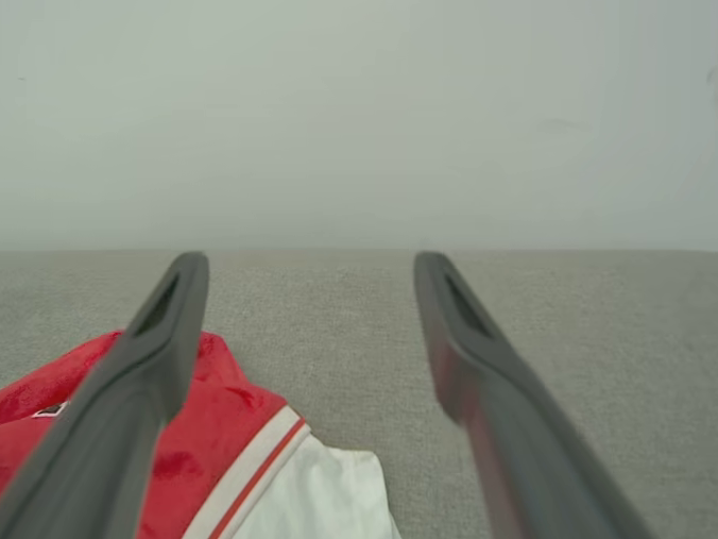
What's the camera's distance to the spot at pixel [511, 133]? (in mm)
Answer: Approximately 608 millimeters
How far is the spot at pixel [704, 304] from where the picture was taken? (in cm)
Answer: Approximately 42 centimeters
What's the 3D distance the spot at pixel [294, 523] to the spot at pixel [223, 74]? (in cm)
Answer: Approximately 50 centimeters
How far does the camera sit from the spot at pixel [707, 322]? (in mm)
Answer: Approximately 400 millimeters
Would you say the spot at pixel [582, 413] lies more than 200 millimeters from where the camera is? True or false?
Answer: True
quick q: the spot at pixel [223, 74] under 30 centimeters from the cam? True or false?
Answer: False
